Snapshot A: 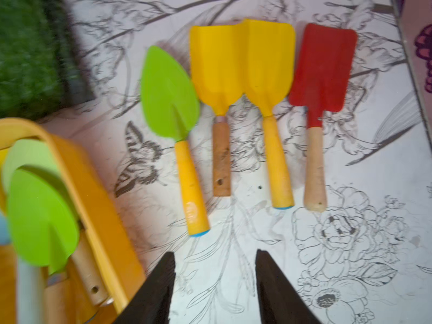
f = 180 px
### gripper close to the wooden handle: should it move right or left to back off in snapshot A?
left

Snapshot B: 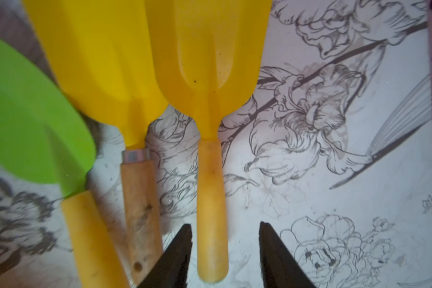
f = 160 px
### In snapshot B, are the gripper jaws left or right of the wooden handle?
right

